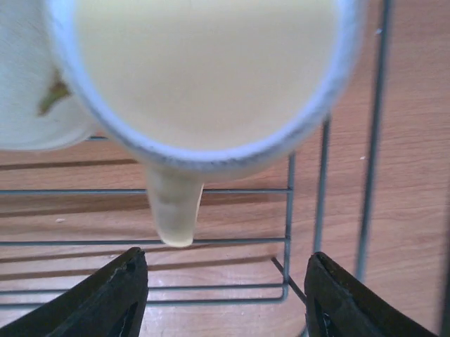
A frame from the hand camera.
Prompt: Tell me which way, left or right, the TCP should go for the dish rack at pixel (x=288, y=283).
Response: Right

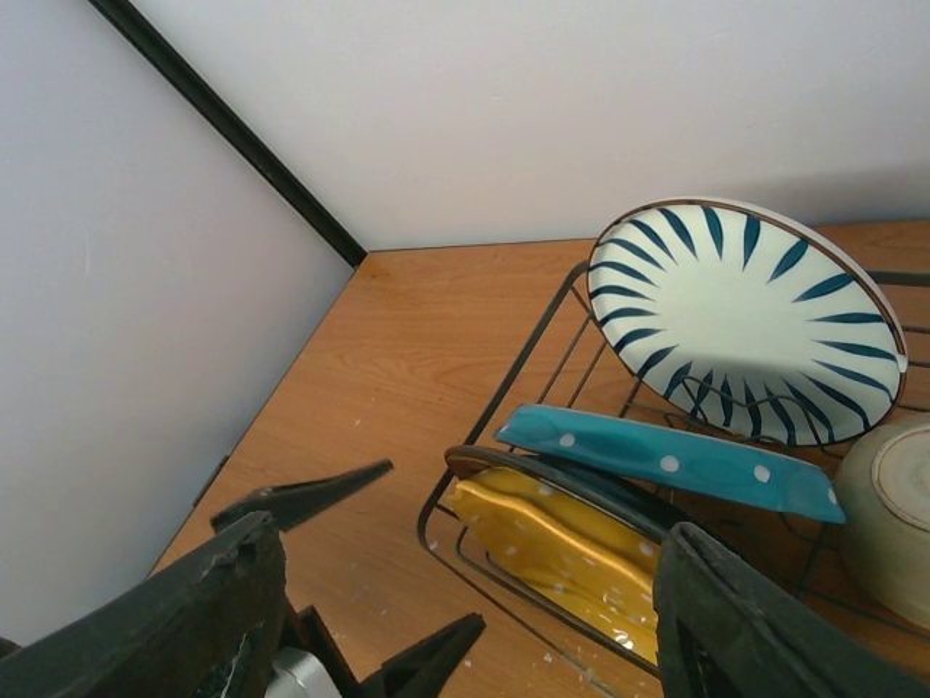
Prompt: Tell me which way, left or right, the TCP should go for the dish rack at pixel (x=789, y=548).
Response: Right

